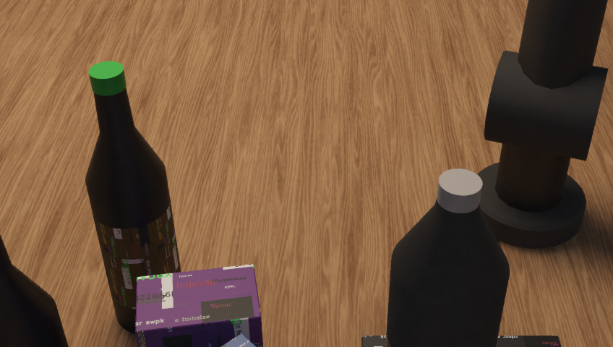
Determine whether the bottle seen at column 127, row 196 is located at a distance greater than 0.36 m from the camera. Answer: Yes
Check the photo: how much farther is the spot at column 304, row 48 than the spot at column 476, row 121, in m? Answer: 0.18 m
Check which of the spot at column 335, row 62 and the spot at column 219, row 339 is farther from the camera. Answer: The spot at column 335, row 62
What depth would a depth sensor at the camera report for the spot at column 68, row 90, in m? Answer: 1.26 m
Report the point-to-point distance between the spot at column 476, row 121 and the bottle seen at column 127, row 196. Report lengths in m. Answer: 0.59 m
